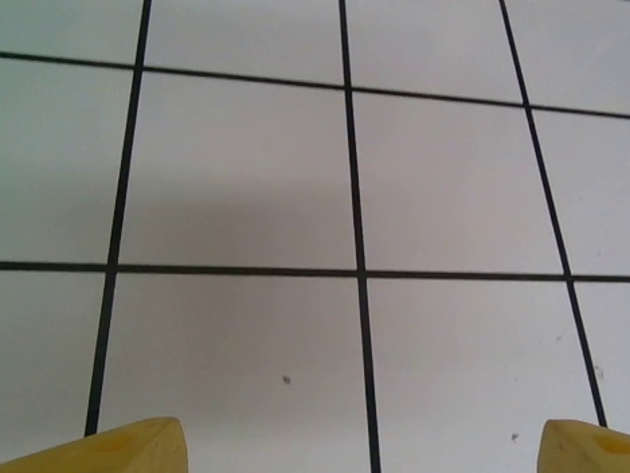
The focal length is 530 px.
Q: The spot at pixel <583, 247> closer than the spot at pixel <285, 382>? Answer yes or no.
A: no
Q: The spot at pixel <410, 325> closer than the spot at pixel <453, 128>? Answer yes or no.
A: yes
Q: The spot at pixel <61, 462> closer than the spot at pixel <508, 274>? Answer yes or no.
A: yes
Q: What distance is the spot at pixel <388, 470> from the camera at? Give it in mm. Digits only.
A: 192
Q: Measure how far the spot at pixel <410, 325> and the spot at pixel <453, 128> are from each other. Give it in mm. Digits only.
A: 109
